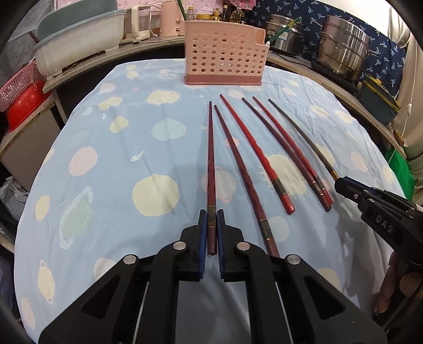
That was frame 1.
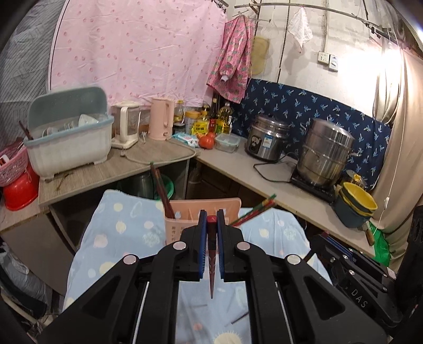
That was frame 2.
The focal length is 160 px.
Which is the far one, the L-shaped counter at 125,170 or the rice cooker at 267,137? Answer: the rice cooker
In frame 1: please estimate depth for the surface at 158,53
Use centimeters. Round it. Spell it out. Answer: fifty-four centimetres
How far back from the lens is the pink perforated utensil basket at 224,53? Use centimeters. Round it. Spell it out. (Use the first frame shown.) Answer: twenty-seven centimetres
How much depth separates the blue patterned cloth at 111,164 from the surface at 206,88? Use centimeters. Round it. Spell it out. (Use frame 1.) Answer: fourteen centimetres
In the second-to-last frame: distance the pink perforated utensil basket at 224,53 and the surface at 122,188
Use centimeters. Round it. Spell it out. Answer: thirty-one centimetres
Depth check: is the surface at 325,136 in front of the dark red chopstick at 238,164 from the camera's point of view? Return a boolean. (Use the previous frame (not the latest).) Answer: false
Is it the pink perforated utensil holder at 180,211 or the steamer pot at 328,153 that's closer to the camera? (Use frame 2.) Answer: the pink perforated utensil holder
